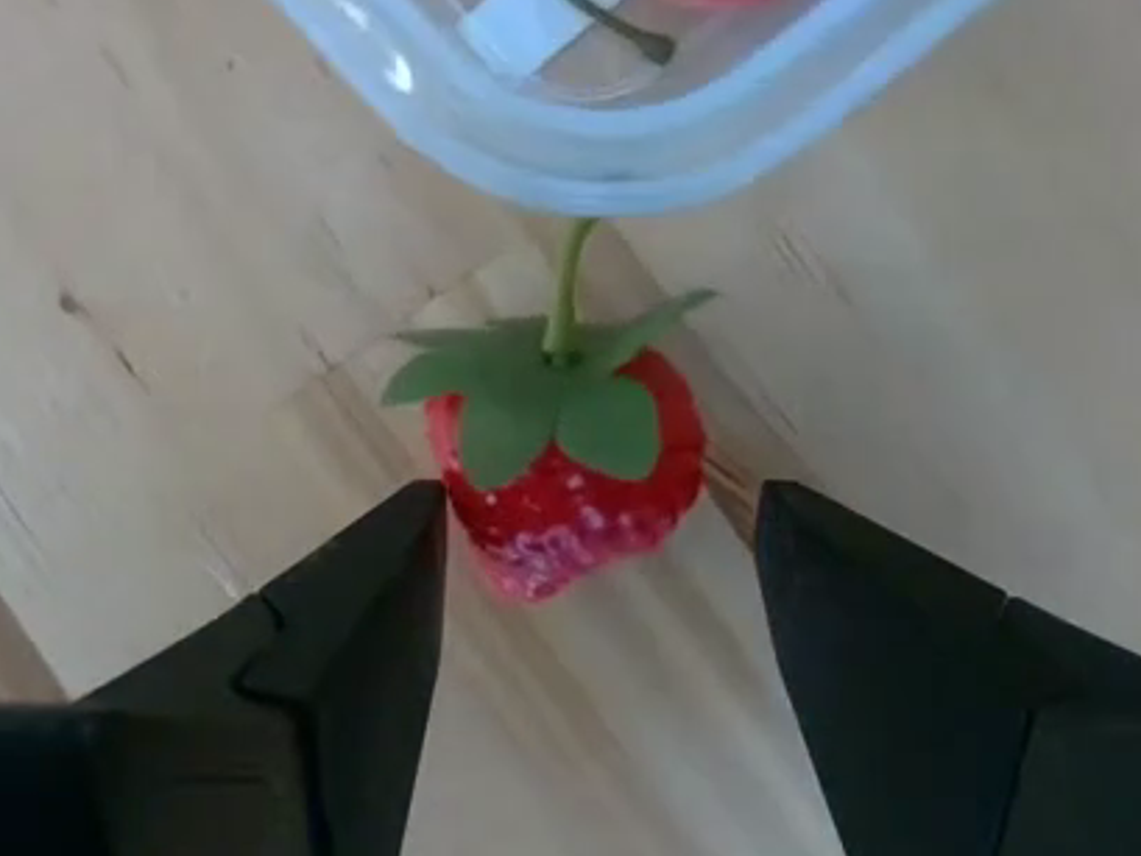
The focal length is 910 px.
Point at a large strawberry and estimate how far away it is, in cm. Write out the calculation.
Location: (564, 419)
Edge pixels: (531, 320), (660, 541)
Size in pixels = √((660 - 531)² + (541 - 320)²) = 256 px
Physical size ≈ 3.4 cm
Distance from the camera = focal length × physical size / size in pixels = 910 × 3.4 / 256 = 12.1 cm
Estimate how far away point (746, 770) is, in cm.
12.3
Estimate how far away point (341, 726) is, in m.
0.064
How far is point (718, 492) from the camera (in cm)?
12.4
